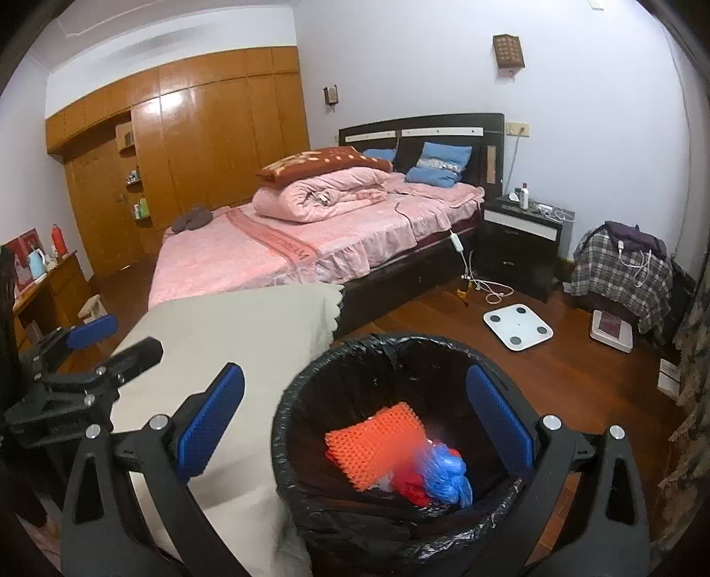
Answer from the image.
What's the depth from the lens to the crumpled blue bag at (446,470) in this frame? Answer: 300 mm
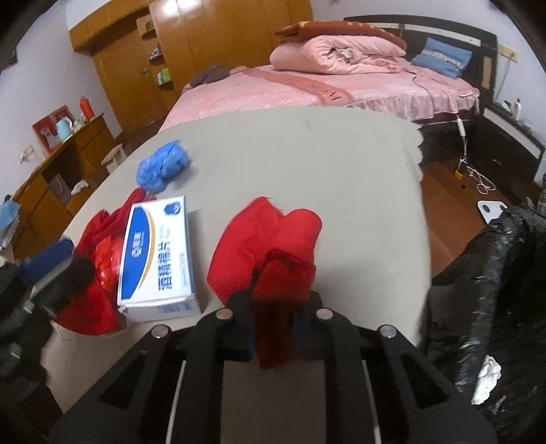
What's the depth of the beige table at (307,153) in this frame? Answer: 240 mm
